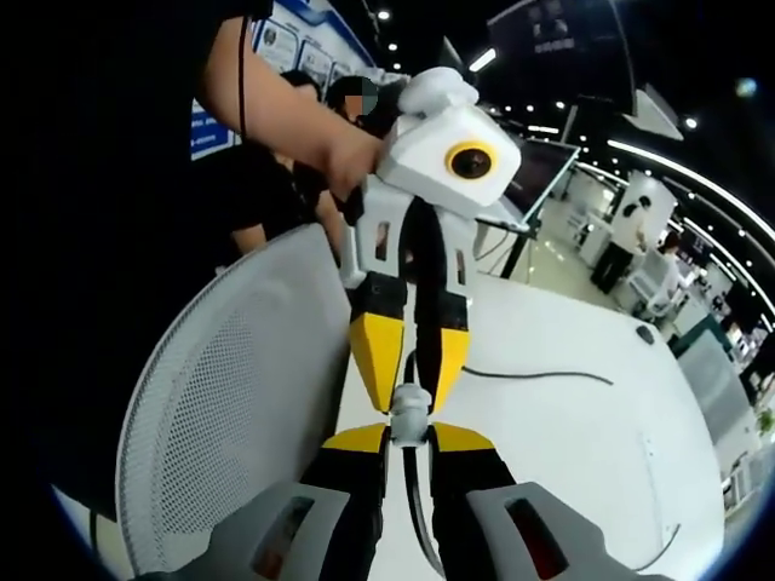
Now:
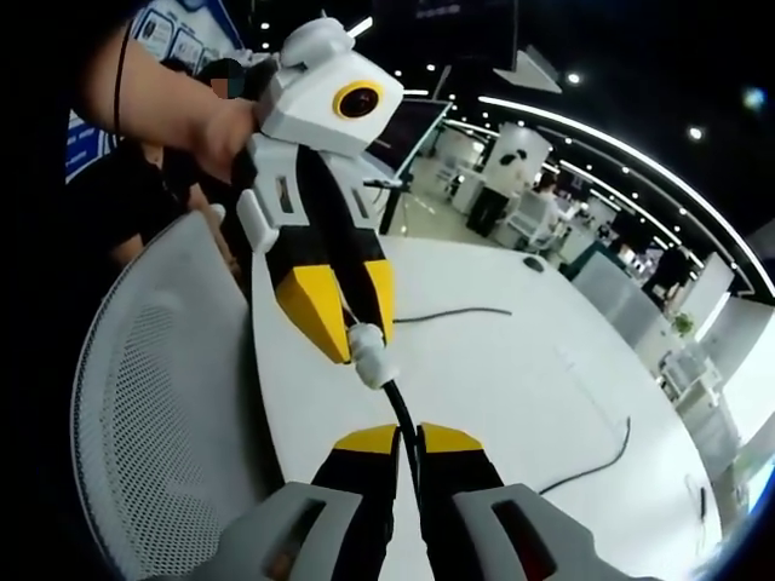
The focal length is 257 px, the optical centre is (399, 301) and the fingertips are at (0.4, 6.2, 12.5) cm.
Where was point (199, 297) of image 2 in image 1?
[306, 299]
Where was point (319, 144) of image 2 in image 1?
[432, 198]
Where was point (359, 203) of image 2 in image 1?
[460, 266]
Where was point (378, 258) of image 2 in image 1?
[458, 327]
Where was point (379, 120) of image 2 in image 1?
[493, 184]
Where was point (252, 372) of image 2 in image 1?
[341, 375]
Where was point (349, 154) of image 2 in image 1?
[461, 213]
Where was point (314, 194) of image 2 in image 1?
[414, 247]
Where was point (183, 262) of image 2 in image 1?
[296, 266]
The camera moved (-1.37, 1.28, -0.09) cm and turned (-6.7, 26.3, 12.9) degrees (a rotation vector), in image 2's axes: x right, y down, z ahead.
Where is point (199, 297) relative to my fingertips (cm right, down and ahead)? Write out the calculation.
Same point in image 1: (306, 299)
Lens distortion: too large to triangulate
Estimated depth ≈ 22.3 cm
Right of the camera ≈ -22.4 cm
Down from the camera ≈ -0.5 cm
From the fingertips = (right, down, depth) - fingertips = (-22.4, -0.5, 22.3) - (0.4, 6.2, 12.5) = (-22.8, -6.7, 9.8) cm
Between the fingers? no
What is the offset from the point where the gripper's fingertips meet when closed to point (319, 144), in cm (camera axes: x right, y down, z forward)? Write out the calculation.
Same point in image 1: (432, 198)
Lens distortion: too large to triangulate
Estimated depth ≈ 13.2 cm
Right of the camera ≈ -5.0 cm
Down from the camera ≈ -9.7 cm
From the fingertips = (right, down, depth) - fingertips = (-5.0, -9.7, 13.2) - (0.4, 6.2, 12.5) = (-5.4, -15.9, 0.7) cm
Between the fingers? no
